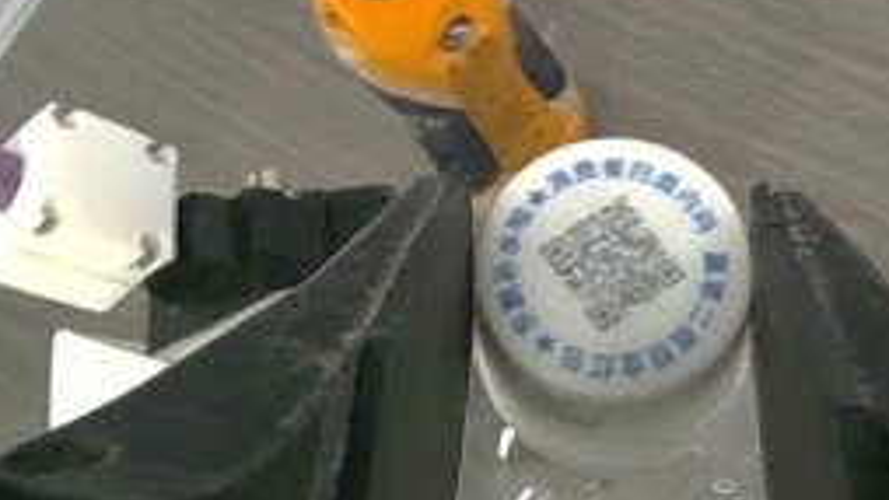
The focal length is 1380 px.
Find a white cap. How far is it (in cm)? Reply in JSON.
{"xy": [614, 250], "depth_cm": 13.8}
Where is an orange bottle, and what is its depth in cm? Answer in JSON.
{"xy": [418, 15], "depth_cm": 41.8}
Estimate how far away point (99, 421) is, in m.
0.083
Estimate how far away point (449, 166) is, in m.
0.516
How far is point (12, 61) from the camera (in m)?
0.663
